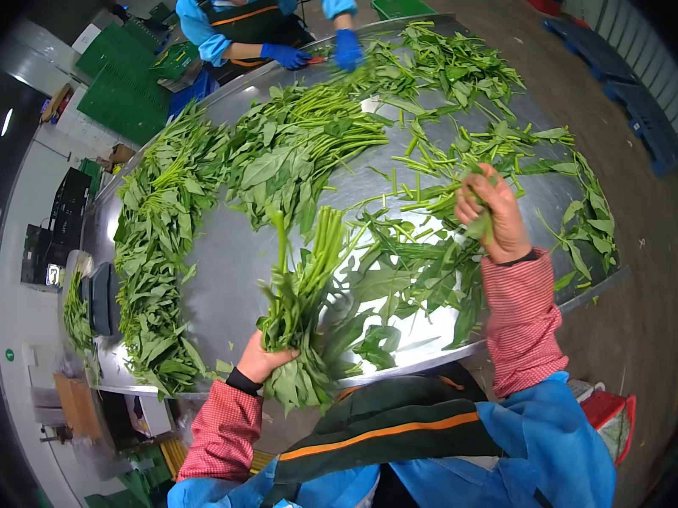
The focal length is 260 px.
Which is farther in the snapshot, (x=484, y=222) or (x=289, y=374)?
(x=289, y=374)

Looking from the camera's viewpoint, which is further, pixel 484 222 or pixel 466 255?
pixel 466 255

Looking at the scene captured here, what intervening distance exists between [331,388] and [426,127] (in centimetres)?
62.7

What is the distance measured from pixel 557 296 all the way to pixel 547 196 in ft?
0.759

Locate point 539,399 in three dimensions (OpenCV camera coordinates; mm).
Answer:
(231, 163, 194)

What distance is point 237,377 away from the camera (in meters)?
0.354

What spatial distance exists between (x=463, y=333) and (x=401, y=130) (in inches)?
19.13

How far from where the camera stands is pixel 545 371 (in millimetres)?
229

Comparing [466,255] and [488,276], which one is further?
[466,255]

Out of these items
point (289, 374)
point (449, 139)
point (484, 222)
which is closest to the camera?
point (484, 222)

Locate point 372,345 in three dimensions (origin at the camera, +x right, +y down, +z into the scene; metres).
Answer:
(0.068, 0.186, 0.500)

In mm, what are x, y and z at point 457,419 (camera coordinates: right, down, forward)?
(130, 178, 218)

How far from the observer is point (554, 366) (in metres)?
0.227

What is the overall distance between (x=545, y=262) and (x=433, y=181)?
355mm

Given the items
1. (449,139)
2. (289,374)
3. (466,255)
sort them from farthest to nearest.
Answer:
1. (449,139)
2. (466,255)
3. (289,374)

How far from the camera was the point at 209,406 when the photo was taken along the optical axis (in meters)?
0.309

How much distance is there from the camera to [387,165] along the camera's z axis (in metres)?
0.582

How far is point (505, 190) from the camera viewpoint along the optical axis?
0.265 meters

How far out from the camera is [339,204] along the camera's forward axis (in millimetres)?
592

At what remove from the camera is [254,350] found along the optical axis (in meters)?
0.379

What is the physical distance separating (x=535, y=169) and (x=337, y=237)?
535 mm

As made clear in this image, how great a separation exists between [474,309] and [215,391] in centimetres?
49.1

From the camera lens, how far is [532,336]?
0.852 feet
